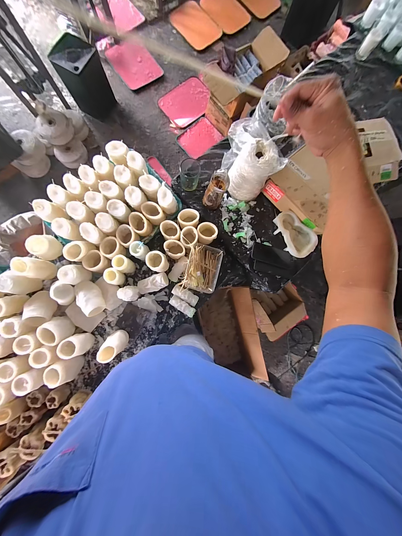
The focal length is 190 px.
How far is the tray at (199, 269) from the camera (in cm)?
67.9
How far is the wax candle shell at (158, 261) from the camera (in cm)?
68.0
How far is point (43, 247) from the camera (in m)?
0.601
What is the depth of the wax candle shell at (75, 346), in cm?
62.2
